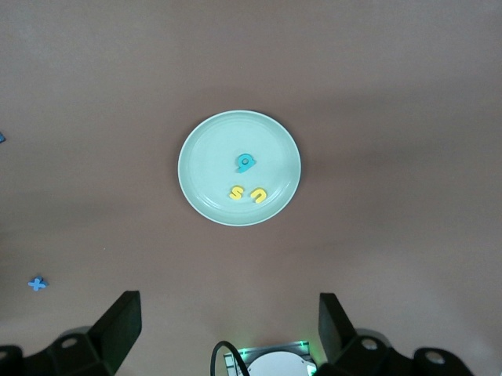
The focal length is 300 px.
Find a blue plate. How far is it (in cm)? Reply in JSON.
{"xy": [239, 166], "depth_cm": 50.8}
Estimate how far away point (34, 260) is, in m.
0.55
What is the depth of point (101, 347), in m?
0.11
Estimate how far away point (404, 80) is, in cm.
47.6
